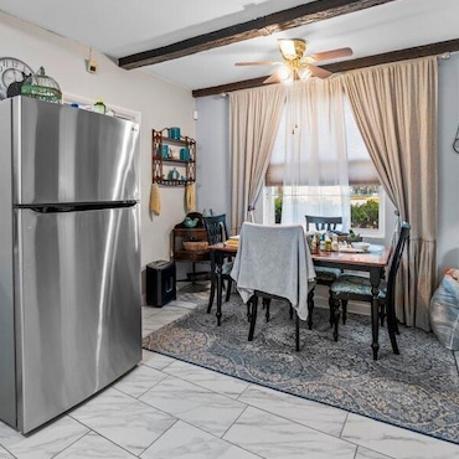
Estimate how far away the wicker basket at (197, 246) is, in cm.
416.0
